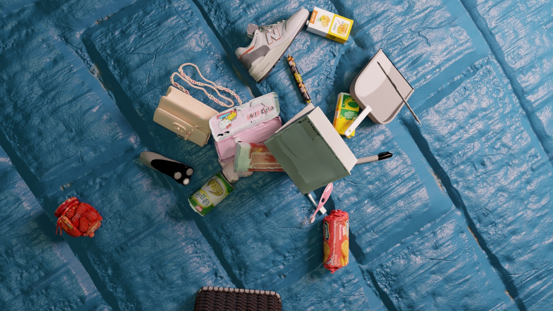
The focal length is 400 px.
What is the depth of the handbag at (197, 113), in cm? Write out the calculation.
Edge pixels: (182, 64), (241, 104)
True span: about 19.7 cm
Span in the image = sqrt((241 - 182)^2 + (104 - 64)^2) = 71 px
Depth = focal length * true span / span in the image = 400 * 19.7 / 71 = 111.0 cm
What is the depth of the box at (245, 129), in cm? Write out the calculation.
Edge pixels: (214, 141), (279, 113)
True span: about 19.3 cm
Span in the image = sqrt((279 - 214)^2 + (141 - 113)^2) = 71 px
Depth = focal length * true span / span in the image = 400 * 19.3 / 71 = 108.7 cm
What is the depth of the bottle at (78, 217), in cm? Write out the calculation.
Edge pixels: (54, 215), (101, 215)
True span: about 12.5 cm
Span in the image = 101 - 54 = 47 px
Depth = focal length * true span / span in the image = 400 * 12.5 / 47 = 106.4 cm
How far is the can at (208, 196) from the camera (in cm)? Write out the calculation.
Edge pixels: (193, 209), (227, 180)
True span: about 12.6 cm
Span in the image = sqrt((227 - 193)^2 + (209 - 180)^2) = 45 px
Depth = focal length * true span / span in the image = 400 * 12.6 / 45 = 112.0 cm
